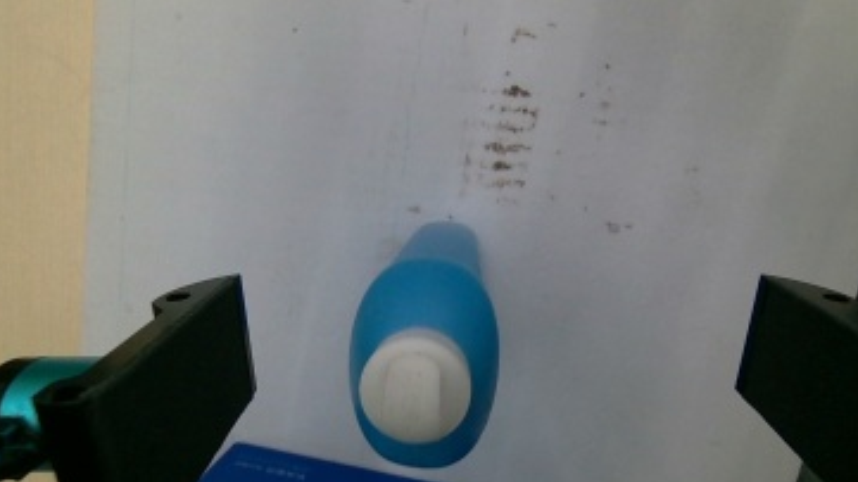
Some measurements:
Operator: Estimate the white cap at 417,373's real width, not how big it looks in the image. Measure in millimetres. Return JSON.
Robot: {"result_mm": 31}
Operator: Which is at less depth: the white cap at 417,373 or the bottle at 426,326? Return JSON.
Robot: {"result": "white cap"}
